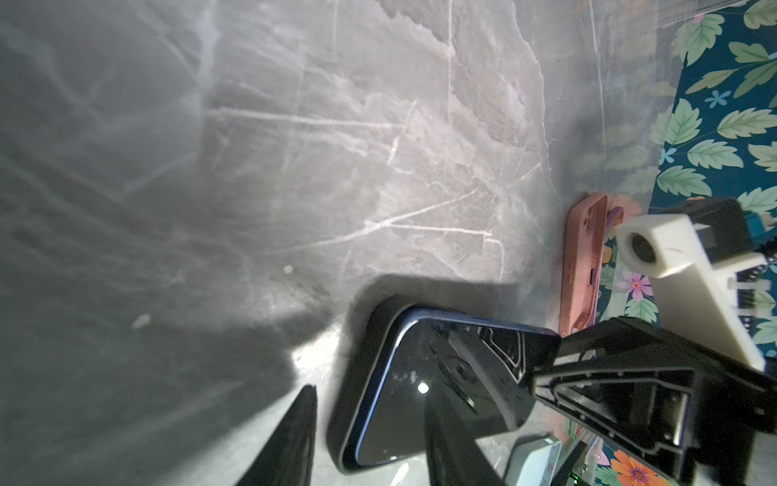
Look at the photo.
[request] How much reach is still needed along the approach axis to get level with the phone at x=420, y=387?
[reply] Around 21 millimeters
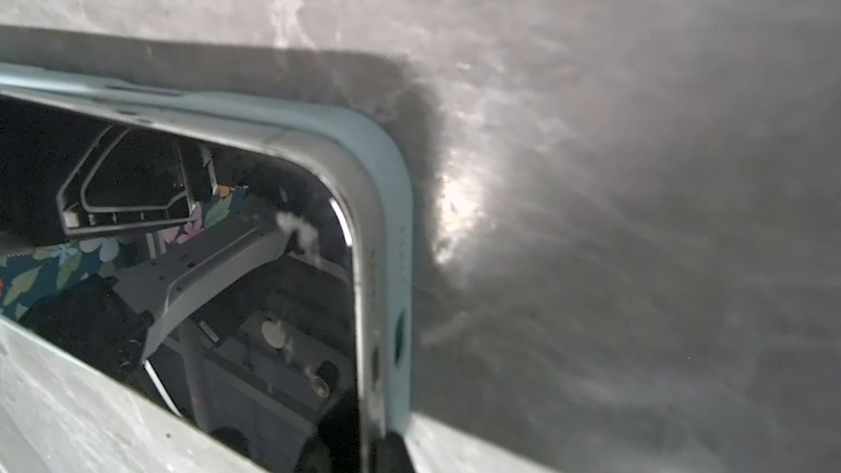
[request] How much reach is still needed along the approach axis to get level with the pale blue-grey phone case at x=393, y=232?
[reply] Around 8 millimeters
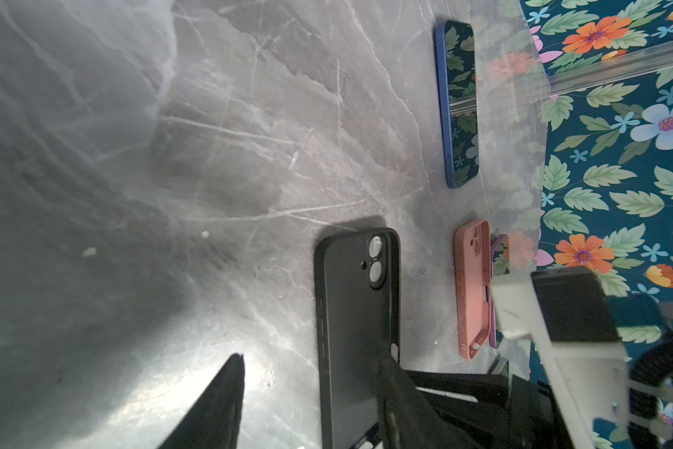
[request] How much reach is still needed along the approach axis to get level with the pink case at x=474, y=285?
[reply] Around 192 millimeters
